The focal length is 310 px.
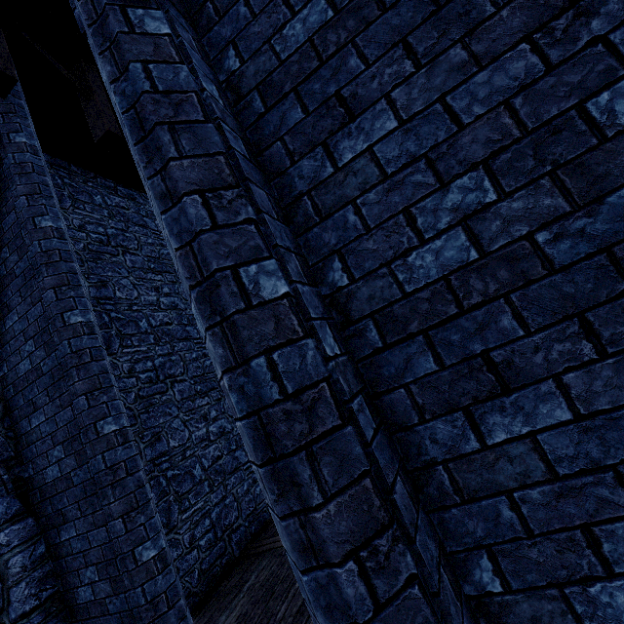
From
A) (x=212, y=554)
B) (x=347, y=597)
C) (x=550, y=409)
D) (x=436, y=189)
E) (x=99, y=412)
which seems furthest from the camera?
(x=212, y=554)

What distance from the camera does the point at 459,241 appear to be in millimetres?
1412

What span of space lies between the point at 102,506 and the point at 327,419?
4.05 metres

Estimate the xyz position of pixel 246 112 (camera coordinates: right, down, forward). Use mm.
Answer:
(-392, -1189, 1860)

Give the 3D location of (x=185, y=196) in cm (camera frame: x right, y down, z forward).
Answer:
(-53, -49, 131)

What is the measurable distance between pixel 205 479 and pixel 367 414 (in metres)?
6.71

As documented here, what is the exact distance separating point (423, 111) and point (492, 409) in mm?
1404

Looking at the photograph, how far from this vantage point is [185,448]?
6.68 meters

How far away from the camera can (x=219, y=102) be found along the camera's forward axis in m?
1.70

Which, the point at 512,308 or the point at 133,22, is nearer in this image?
the point at 512,308

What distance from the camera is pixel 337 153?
5.38ft

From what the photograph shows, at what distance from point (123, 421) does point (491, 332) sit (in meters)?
4.34

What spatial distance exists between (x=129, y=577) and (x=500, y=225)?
490cm

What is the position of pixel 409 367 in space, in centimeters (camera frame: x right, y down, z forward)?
(46, 26, 149)

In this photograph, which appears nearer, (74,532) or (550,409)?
(550,409)

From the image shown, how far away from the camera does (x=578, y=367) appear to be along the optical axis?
4.08 feet

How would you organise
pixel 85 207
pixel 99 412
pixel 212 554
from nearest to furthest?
pixel 99 412 < pixel 212 554 < pixel 85 207

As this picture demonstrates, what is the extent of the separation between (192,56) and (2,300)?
5.03m

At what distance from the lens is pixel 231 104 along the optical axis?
190cm

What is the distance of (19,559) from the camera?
12.4 ft

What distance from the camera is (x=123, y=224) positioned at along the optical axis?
8.19 metres

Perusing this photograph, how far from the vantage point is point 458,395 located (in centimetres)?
140
